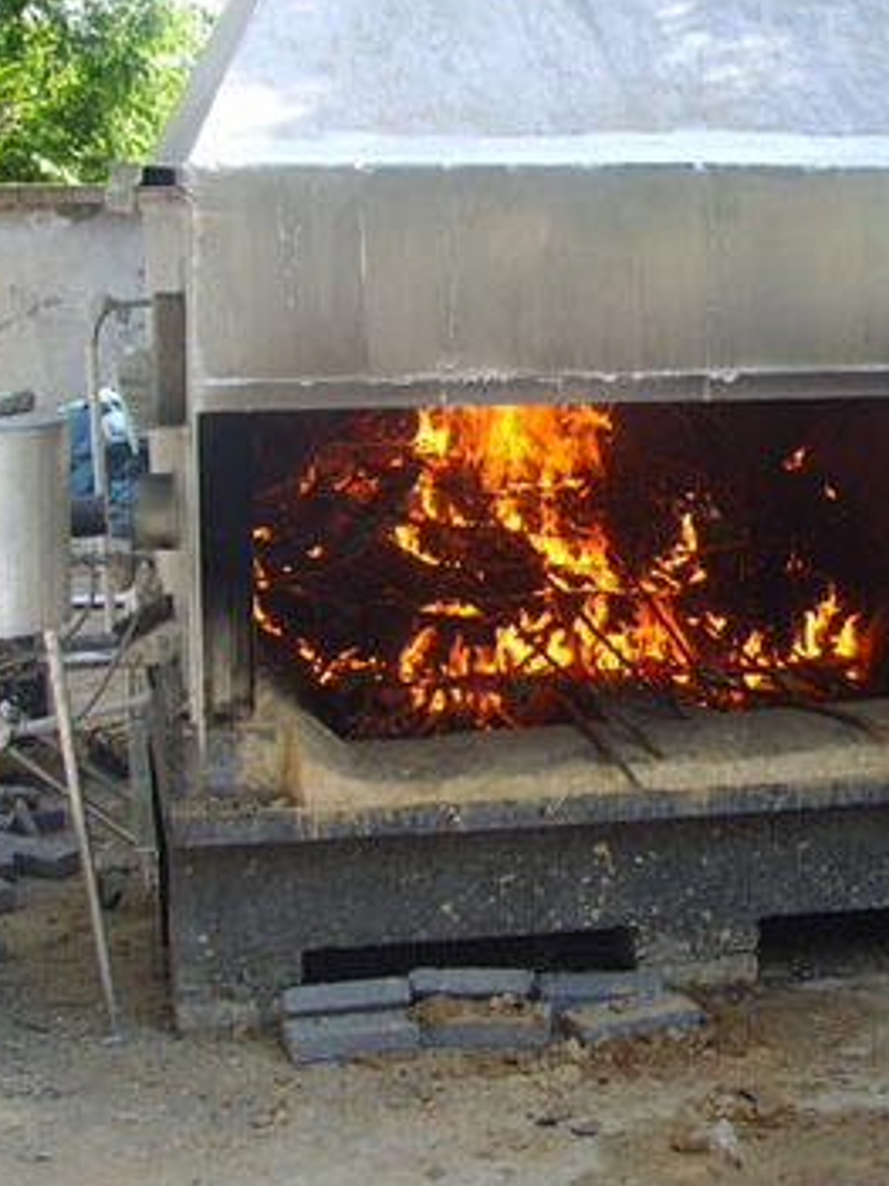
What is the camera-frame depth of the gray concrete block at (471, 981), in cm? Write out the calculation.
Edge pixels: (407, 982), (536, 980)
Actual size parallel to the image plane ≈ 32.3 cm
Size in the image = √((536 - 407)² + (982 - 980)²) = 129 px
Focal length ≈ 2000 px
Depth = focal length × actual size / size in the image = 2000 × 32.3 / 129 = 500.8 cm
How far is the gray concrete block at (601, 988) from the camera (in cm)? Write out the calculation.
Edge pixels: (538, 993), (663, 985)
Actual size parallel to the image plane ≈ 32.0 cm
Size in the image = √((663 - 538)² + (993 - 985)²) = 125 px
Depth = focal length × actual size / size in the image = 2000 × 32.0 / 125 = 512.0 cm
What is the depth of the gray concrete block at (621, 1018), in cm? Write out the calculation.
Edge pixels: (562, 1029), (698, 1006)
Actual size parallel to the image plane ≈ 34.5 cm
Size in the image = √((698 - 562)² + (1029 - 1006)²) = 138 px
Depth = focal length × actual size / size in the image = 2000 × 34.5 / 138 = 500.0 cm
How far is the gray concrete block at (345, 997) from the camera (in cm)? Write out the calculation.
Edge pixels: (279, 1003), (411, 992)
Actual size parallel to the image plane ≈ 32.9 cm
Size in the image = √((411 - 279)² + (1003 - 992)²) = 132 px
Depth = focal length × actual size / size in the image = 2000 × 32.9 / 132 = 498.5 cm
